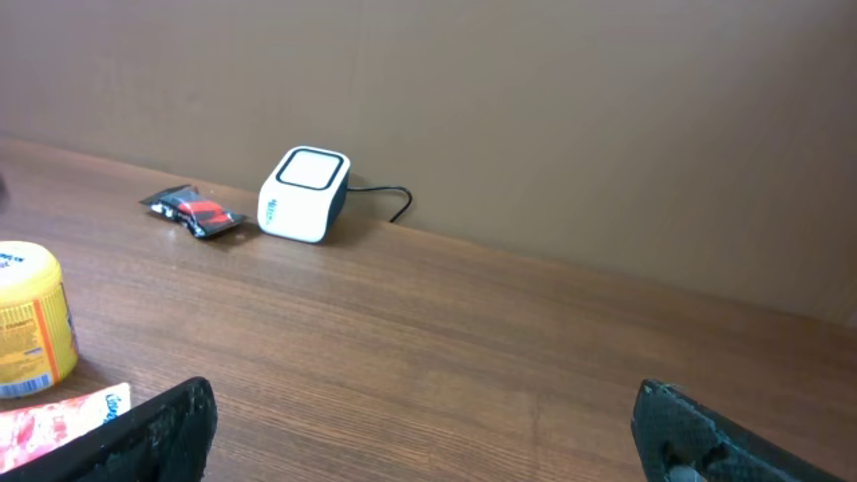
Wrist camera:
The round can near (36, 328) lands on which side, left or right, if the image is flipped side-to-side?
right
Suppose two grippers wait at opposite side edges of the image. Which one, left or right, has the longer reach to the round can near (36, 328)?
right
